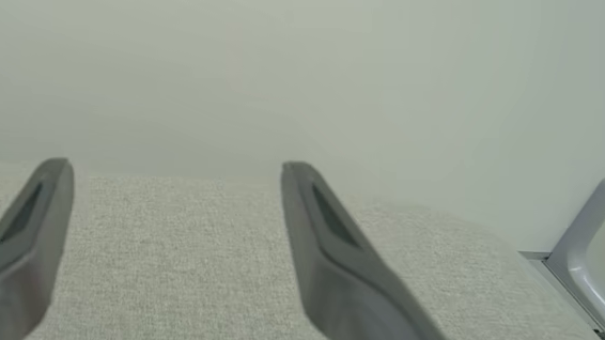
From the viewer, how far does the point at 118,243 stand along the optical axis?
0.981 feet

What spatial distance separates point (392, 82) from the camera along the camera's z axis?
0.697 m

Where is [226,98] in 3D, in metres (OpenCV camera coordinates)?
(-0.090, -0.086, 0.637)

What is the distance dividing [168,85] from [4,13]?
0.658 feet

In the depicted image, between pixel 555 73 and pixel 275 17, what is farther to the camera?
pixel 555 73

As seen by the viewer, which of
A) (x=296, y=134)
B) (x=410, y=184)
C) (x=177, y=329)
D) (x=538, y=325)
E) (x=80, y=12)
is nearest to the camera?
(x=177, y=329)

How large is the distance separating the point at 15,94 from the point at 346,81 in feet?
1.308

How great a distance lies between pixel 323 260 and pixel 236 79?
558 mm

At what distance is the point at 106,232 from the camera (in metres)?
0.303

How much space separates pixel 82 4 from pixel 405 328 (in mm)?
543

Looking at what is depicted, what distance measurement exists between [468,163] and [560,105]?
135 millimetres

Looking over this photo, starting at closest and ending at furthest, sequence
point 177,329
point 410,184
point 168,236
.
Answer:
point 177,329
point 168,236
point 410,184

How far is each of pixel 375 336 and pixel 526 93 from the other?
0.755 metres

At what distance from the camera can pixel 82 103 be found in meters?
0.581

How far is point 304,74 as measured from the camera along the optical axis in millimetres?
652

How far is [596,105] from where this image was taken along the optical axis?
82.1 cm

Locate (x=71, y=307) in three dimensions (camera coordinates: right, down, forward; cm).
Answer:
(-11.3, 7.0, 25.0)

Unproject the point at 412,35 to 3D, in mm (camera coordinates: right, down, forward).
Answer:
(125, -159, 669)

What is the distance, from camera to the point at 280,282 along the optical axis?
322 mm

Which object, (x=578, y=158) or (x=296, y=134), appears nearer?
(x=296, y=134)

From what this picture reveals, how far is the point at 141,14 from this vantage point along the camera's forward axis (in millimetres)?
547

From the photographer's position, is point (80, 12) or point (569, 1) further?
point (569, 1)

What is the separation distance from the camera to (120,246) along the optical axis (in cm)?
29.8
